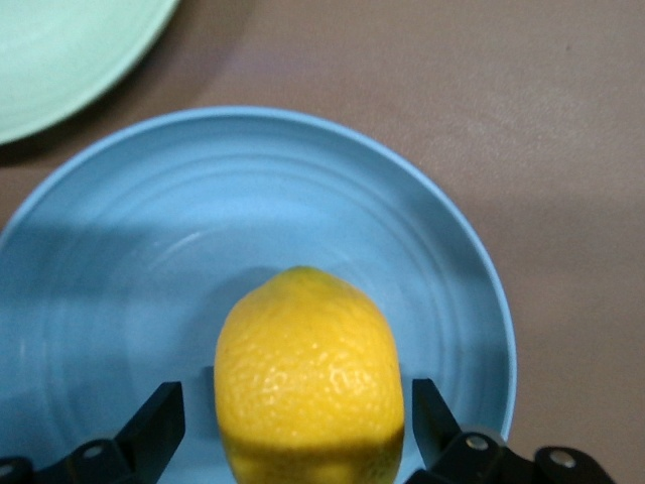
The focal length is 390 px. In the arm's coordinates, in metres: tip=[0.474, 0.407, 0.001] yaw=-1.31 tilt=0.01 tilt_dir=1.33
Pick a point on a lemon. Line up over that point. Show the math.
Lemon: at (309, 393)
Where the gripper would land: (299, 385)
Gap right in the image: about 0.007 m
Gap up in the image: about 0.025 m (measured in the arm's xy plane; from this camera angle, the point appears below the landing spot)
Image right, in the arm's axes = (cos(yaw), sin(yaw)) = (cos(-1.31), sin(-1.31)) = (0.258, -0.966)
Image up, in the arm's axes = (-sin(yaw), cos(yaw)) = (0.966, 0.258)
Move = gap right * image right + gap up * image up = 0.007 * (0.258, -0.966) + 0.025 * (0.966, 0.258) = (0.026, 0.000) m
New position = tip + move = (0.474, 0.407) + (0.026, 0.000) = (0.500, 0.407) m
Distance to move = sqrt(0.026^2 + 0.000^2) = 0.026 m
Lined up already (within 0.02 m)? 0.026 >= 0.02, so no
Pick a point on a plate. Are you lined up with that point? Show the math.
Plate: at (131, 252)
Where the gripper would land: (299, 385)
Gap right in the image: about -0.061 m
Gap up in the image: about 0.060 m
Image right, in the arm's axes = (cos(yaw), sin(yaw)) = (cos(-1.31), sin(-1.31)) = (0.258, -0.966)
Image up, in the arm's axes = (-sin(yaw), cos(yaw)) = (0.966, 0.258)
Move = gap right * image right + gap up * image up = -0.061 * (0.258, -0.966) + 0.060 * (0.966, 0.258) = (0.042, 0.074) m
New position = tip + move = (0.474, 0.407) + (0.042, 0.074) = (0.516, 0.481) m
Distance to move = sqrt(0.042^2 + 0.074^2) = 0.085 m
Lined up (within 0.02 m)? 0.085 >= 0.02, so no
